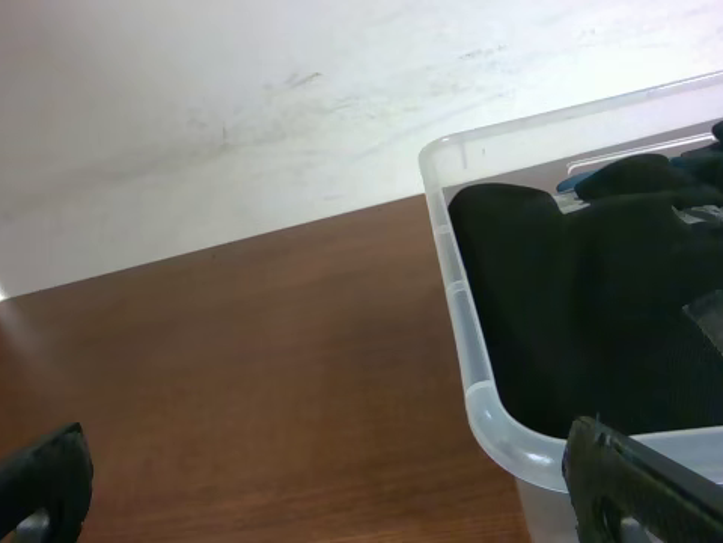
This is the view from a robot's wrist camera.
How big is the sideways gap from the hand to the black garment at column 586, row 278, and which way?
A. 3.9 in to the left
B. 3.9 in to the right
B. 3.9 in to the right

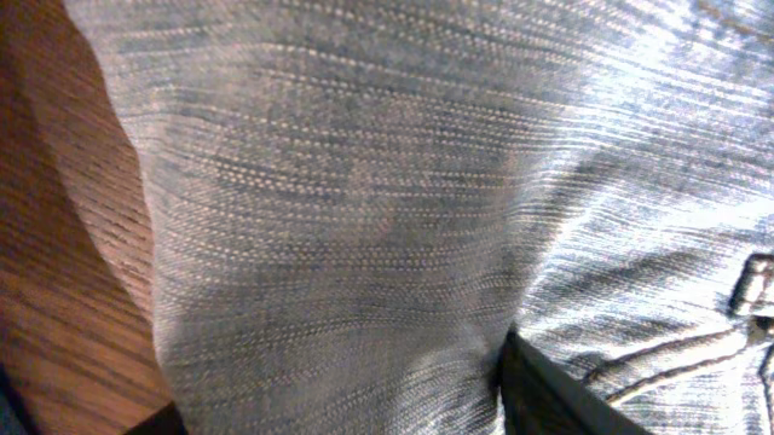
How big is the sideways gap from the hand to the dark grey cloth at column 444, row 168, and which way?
0.5 in to the right

